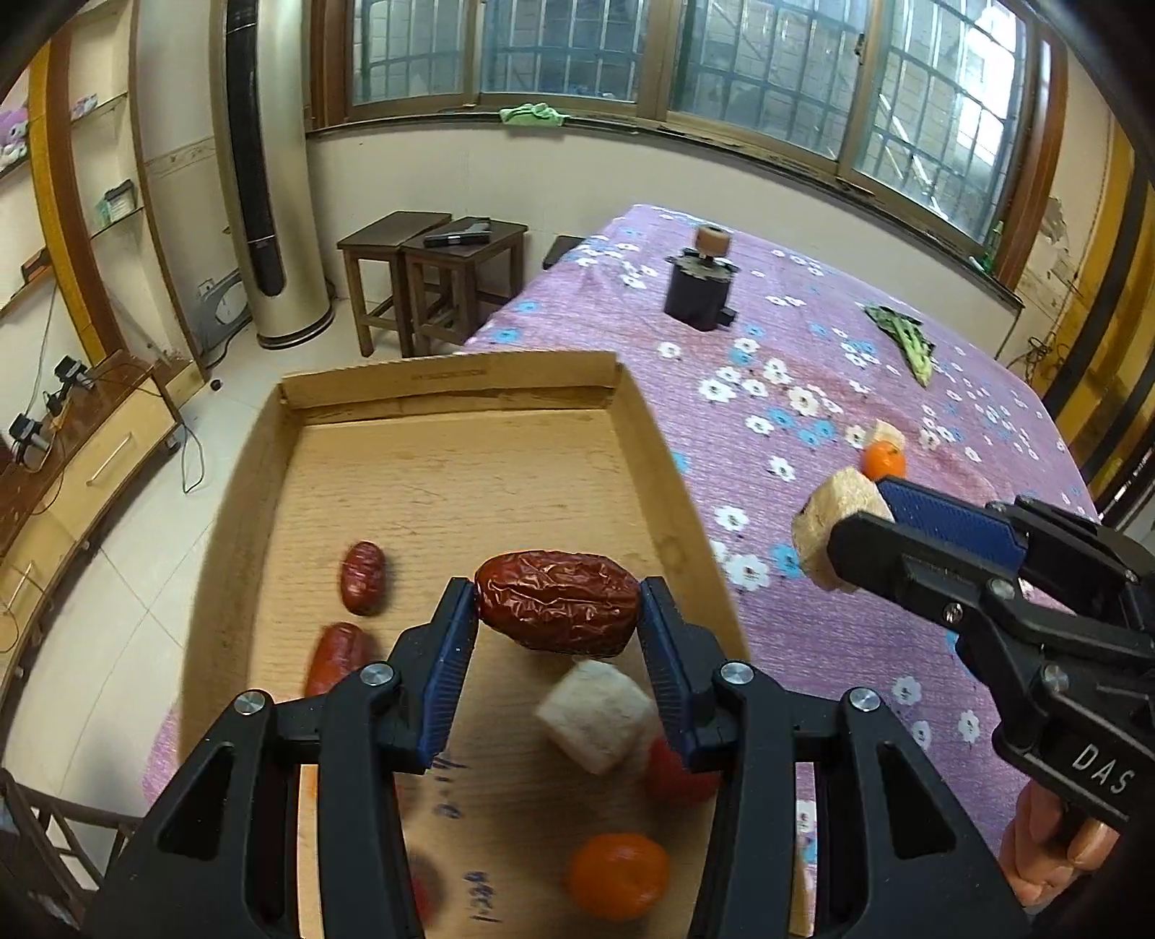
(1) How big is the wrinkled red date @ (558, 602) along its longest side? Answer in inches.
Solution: 1.6 inches.
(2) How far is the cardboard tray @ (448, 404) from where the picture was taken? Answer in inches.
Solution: 10.0 inches.
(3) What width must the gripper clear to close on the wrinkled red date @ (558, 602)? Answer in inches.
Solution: 1.0 inches.
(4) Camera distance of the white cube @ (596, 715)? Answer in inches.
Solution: 5.1 inches.
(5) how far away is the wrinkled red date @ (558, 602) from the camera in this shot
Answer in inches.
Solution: 4.1 inches.
